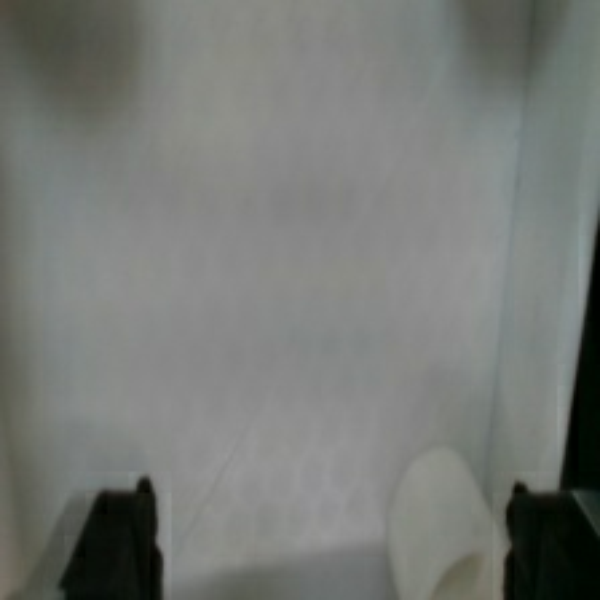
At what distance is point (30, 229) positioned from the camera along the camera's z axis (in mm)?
125

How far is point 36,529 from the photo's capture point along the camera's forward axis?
0.14m

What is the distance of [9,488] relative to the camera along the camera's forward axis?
0.13 metres

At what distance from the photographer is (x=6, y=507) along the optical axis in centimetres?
13.2

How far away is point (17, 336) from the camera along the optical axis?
130 mm

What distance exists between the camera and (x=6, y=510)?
0.434 ft

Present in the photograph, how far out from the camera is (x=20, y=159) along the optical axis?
12.0 cm
